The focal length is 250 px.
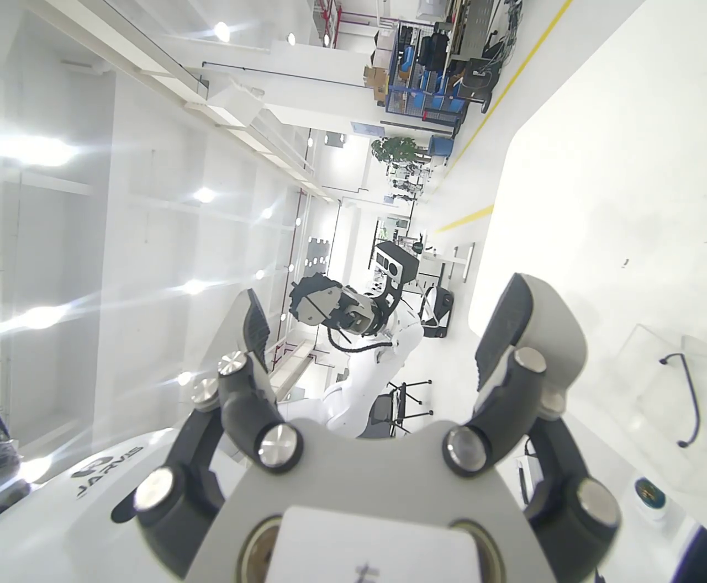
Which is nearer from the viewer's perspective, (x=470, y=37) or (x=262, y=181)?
(x=470, y=37)

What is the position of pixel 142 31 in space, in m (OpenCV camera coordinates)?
(-3.331, -3.461, 3.495)

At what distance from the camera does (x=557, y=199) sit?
458 millimetres

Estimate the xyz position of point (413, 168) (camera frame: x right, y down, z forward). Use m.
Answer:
(0.923, -2.481, 5.854)

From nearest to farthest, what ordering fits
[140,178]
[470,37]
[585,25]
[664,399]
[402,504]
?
[402,504] < [664,399] < [585,25] < [470,37] < [140,178]

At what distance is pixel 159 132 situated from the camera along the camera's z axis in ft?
13.355

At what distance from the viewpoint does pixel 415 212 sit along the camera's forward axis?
6926 millimetres

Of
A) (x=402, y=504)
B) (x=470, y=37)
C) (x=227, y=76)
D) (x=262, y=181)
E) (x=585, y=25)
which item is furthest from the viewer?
(x=262, y=181)

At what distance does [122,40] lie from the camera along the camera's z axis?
10.346 ft

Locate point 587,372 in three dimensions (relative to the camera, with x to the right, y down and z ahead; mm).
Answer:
(280, 131, 324)

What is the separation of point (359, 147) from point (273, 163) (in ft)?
7.801

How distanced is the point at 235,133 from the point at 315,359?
19.945ft

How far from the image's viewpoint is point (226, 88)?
4.320 meters

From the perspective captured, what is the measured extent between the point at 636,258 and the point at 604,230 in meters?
0.068

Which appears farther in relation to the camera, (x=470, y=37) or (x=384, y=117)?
(x=384, y=117)

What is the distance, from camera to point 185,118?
4425 mm

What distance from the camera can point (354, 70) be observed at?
14.231 ft

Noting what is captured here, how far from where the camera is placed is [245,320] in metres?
0.096

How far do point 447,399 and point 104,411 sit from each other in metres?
5.145

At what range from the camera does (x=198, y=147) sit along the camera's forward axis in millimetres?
4693

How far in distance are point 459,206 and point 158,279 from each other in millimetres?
5230

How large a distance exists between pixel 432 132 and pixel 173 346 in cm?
635.5

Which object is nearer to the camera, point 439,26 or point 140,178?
point 439,26
